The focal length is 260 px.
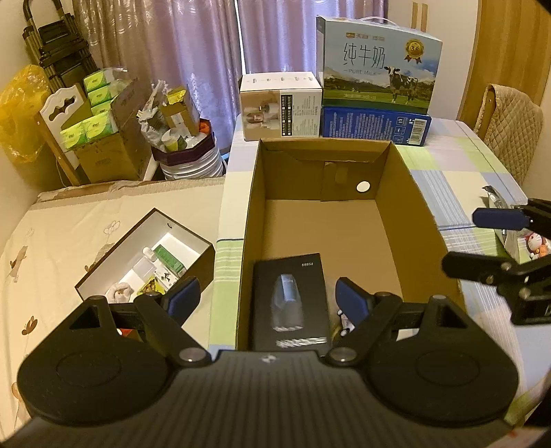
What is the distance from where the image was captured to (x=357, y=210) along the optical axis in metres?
0.436

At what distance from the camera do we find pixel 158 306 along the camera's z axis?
0.086 metres

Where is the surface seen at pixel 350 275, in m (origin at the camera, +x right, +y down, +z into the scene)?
(0.118, 0.084, 0.355)

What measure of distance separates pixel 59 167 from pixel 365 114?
53.81 inches

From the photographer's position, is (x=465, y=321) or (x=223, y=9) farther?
(x=223, y=9)

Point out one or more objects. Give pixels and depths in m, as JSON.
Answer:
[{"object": "black product box", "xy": [289, 296], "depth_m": 0.259}, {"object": "cardboard box", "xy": [406, 192], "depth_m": 0.321}, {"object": "milk carton", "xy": [378, 62], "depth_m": 0.429}, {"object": "blue box", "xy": [375, 125], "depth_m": 0.542}, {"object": "white box", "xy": [280, 107], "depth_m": 0.531}, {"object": "pastel checked cloth", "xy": [457, 172], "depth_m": 0.501}]

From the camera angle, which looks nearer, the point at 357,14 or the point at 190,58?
the point at 357,14

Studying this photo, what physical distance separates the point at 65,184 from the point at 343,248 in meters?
1.378

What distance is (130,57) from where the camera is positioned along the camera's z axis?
47.73 inches

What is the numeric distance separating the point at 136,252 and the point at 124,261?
4.8 cm

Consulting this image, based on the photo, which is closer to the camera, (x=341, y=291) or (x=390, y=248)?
(x=341, y=291)

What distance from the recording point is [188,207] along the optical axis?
844mm

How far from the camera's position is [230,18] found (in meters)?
1.078

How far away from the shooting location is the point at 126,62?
1.236 m

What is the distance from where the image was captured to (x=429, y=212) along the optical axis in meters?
0.258

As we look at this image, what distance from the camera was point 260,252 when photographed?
362mm

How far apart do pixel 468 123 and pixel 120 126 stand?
52.17 inches

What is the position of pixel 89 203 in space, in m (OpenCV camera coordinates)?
(-0.771, -0.060, 0.910)
